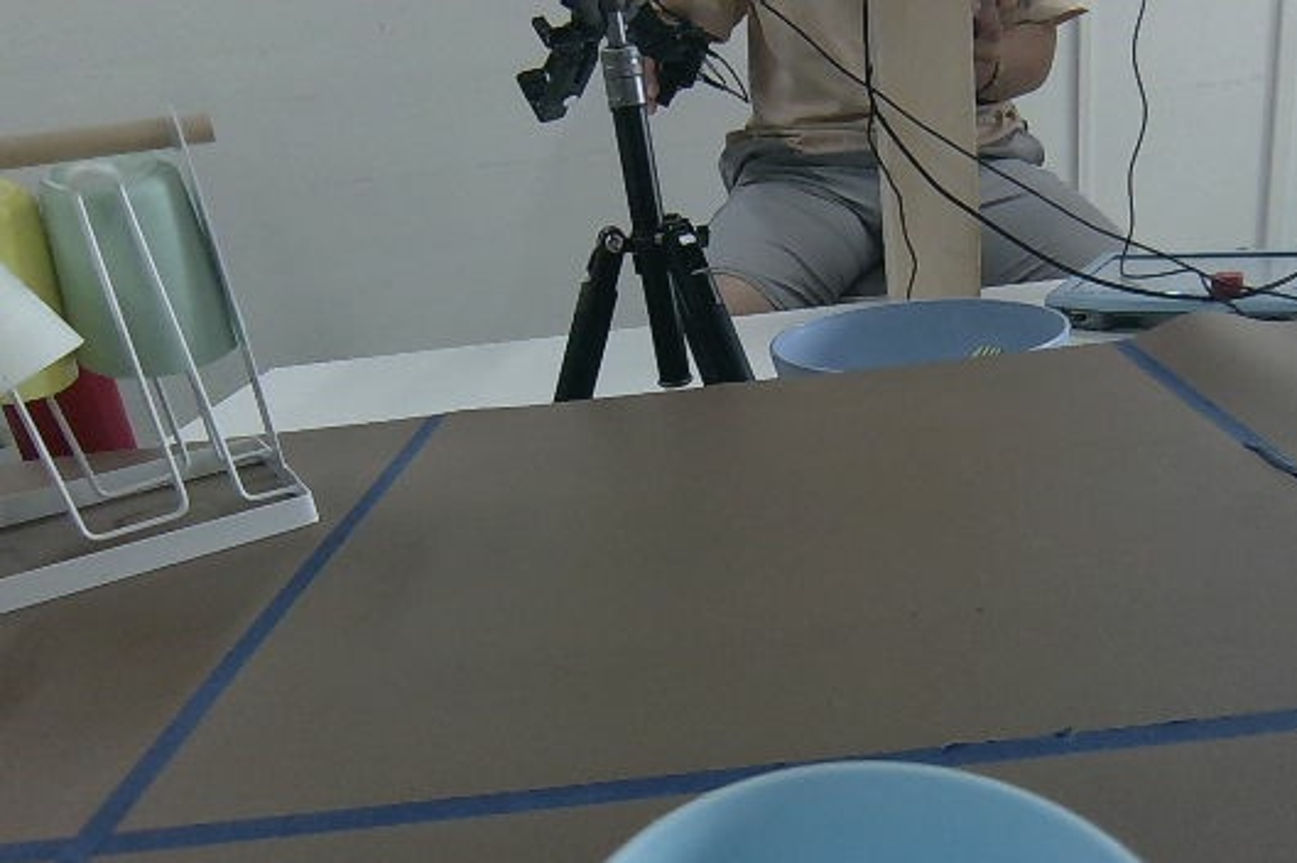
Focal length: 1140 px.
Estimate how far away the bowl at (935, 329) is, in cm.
76.4
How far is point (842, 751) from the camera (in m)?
0.314
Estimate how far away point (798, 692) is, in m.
0.345
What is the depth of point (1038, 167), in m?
1.541
